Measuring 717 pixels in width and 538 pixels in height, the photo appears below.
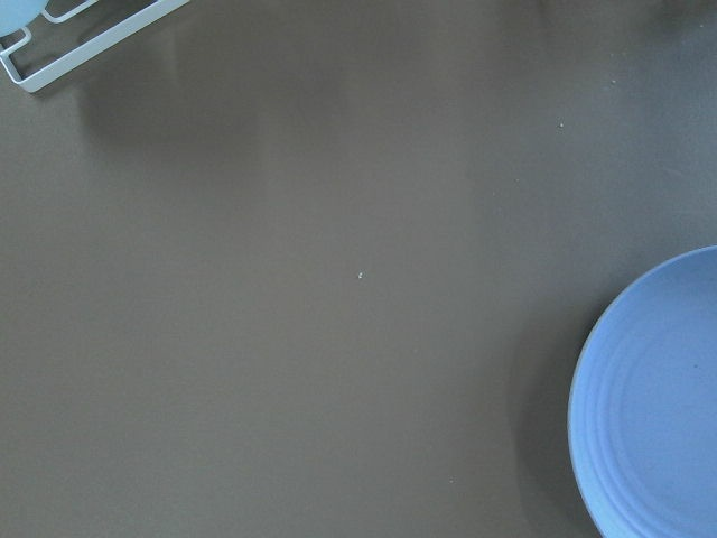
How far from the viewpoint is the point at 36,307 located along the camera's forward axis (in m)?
0.339

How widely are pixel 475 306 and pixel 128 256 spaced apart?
23.1 cm

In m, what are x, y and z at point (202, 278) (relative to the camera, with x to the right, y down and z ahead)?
(-0.103, 0.004, 0.342)

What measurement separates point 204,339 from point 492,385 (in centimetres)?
18.9

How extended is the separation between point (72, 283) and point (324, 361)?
0.173 meters

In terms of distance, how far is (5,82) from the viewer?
35.3cm

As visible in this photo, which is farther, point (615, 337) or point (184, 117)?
point (184, 117)

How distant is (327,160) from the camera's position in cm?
35.0

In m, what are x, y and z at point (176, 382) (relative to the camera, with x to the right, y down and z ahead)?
(-0.118, 0.071, 0.336)

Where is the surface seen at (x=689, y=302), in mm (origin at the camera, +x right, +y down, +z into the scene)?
(215, 19, 338)

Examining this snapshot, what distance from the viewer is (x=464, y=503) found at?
0.331m

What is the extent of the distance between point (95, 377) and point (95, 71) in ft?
0.675

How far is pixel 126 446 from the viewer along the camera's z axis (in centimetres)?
33.2

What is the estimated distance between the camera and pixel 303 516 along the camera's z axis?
0.329 m

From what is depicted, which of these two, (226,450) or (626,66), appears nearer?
(226,450)

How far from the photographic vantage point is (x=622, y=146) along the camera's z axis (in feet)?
1.154

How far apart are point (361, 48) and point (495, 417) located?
26.2 centimetres

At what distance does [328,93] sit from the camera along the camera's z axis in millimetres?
354

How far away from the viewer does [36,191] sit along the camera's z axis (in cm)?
34.6

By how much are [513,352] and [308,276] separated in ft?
0.468
